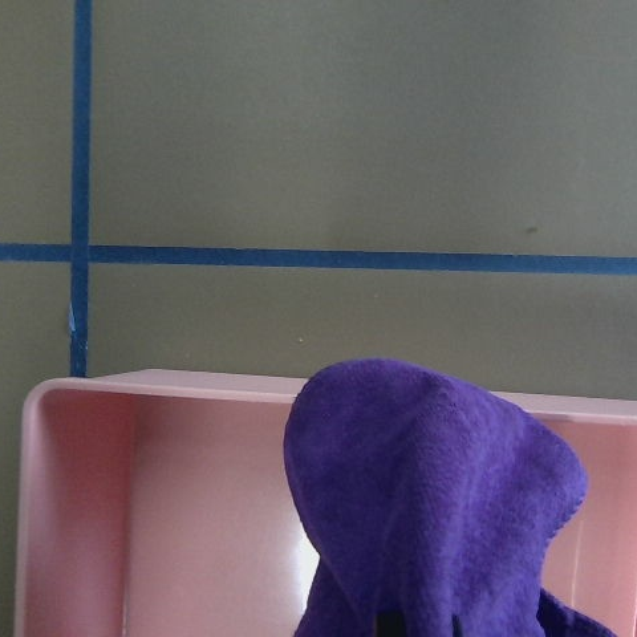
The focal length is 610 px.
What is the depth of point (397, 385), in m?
0.201
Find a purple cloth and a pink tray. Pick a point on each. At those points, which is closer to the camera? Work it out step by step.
Purple cloth: pixel (433, 490), depth ≈ 16.6 cm
Pink tray: pixel (161, 531), depth ≈ 35.4 cm
Depths: 16.6 < 35.4
Closer to the camera: purple cloth
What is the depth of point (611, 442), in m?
0.357
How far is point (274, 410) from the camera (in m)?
0.352
